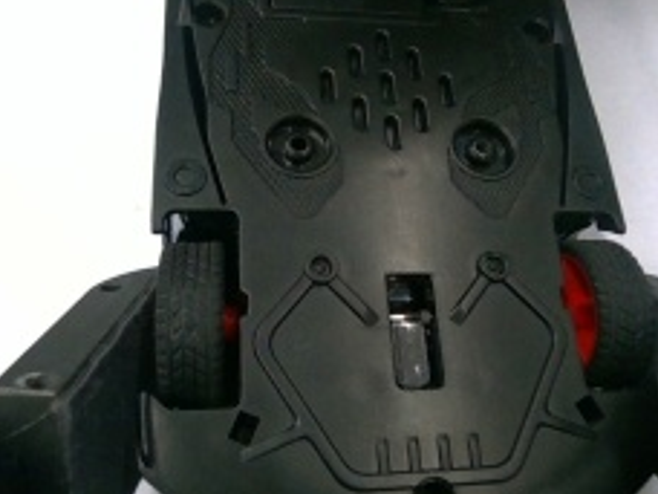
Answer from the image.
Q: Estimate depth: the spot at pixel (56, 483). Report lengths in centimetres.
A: ~6.2 cm.
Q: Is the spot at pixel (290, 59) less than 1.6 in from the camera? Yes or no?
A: No.
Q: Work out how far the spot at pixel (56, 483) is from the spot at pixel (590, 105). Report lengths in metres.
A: ~0.086 m.
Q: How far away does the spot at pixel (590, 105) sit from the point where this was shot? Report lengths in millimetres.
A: ~93 mm.
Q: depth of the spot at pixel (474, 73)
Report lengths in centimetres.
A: ~9.4 cm.
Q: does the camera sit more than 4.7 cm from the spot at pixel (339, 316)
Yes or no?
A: Yes.
